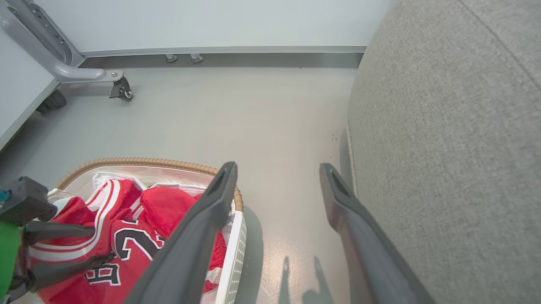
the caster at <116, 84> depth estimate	24 in
